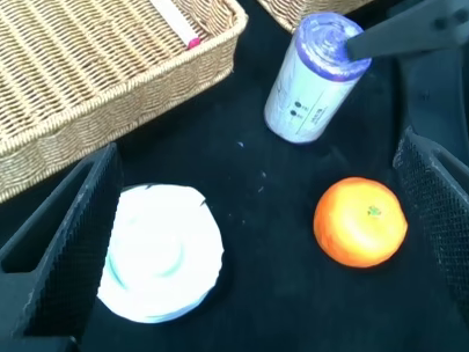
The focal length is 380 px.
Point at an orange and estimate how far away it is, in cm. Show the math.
Position in the image: (360, 226)
Edge pixels: (327, 191), (391, 255)
Span in the image = sqrt((391 - 327)**2 + (255 - 191)**2) = 91 px
Real span ~ 7.0 cm
Depth = focal length * real span / span in the image = 380 * 7.0 / 91 = 29.2 cm
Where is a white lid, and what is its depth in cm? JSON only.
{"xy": [165, 249], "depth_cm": 28.0}
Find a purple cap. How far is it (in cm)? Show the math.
Position in the image: (327, 29)
Edge pixels: (300, 24), (367, 69)
Span in the image = sqrt((367 - 300)**2 + (69 - 24)**2) = 81 px
Real span ~ 6.2 cm
Depth = focal length * real span / span in the image = 380 * 6.2 / 81 = 29.1 cm
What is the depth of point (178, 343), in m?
0.279
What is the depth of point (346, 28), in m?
0.298
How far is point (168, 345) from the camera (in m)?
0.278
